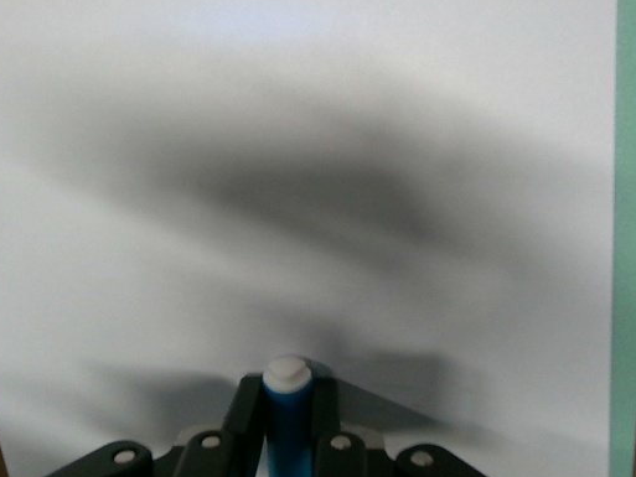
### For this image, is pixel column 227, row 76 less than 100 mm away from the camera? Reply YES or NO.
NO

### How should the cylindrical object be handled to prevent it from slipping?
Grip its sides firmly but gently.

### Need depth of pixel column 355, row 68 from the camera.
134 mm

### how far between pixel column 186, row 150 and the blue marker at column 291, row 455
99 mm

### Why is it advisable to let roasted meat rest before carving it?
Resting helps the meat retain its juices when it is carved.

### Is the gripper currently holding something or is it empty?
The gripper appears to be holding an object between its fingers.

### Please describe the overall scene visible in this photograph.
A black gripper at the bottom of the view has a blue cylindrical object with a white end between its fingers. Behind it is a plain, pale surface with soft, blurred shadows across it. A green strip runs along the right side of the view.

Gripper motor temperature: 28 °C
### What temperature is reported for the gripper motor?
28 °C

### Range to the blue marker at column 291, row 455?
149 mm

